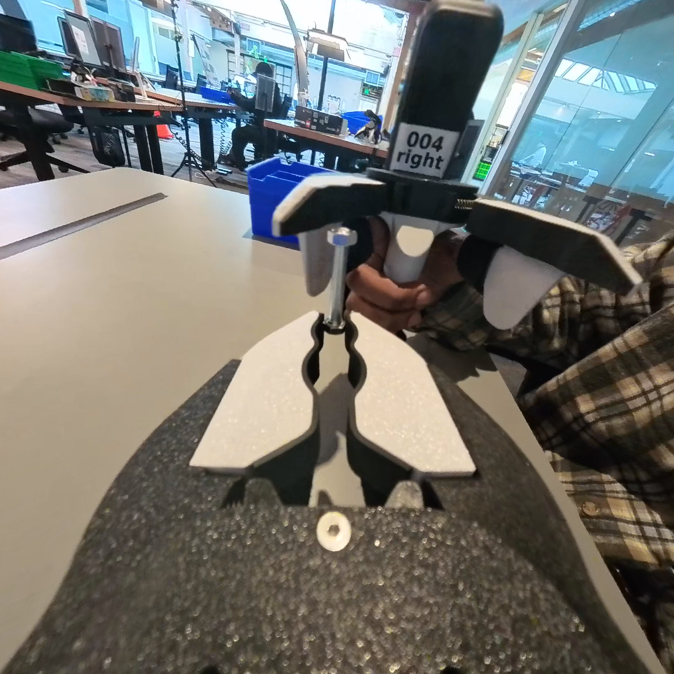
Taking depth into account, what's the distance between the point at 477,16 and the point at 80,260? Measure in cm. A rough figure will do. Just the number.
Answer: 44
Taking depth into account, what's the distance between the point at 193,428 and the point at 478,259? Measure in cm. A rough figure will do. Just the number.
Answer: 17
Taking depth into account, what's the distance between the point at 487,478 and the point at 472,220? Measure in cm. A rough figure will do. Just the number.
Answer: 14
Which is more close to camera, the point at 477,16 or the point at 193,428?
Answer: point at 193,428
